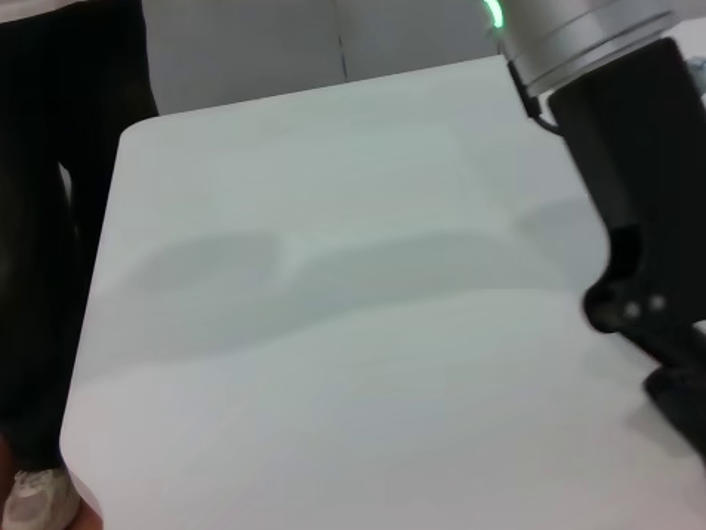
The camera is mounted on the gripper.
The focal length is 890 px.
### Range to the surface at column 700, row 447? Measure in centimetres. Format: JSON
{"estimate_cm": 32.3}

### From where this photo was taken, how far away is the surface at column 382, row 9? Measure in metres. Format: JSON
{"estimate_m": 2.009}

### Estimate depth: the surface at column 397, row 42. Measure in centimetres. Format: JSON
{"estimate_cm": 205.5}

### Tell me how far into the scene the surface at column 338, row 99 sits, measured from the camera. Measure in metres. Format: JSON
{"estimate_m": 0.689}

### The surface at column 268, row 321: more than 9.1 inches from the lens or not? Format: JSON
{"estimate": true}

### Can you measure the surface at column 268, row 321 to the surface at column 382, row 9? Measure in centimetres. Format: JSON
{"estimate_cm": 167.7}

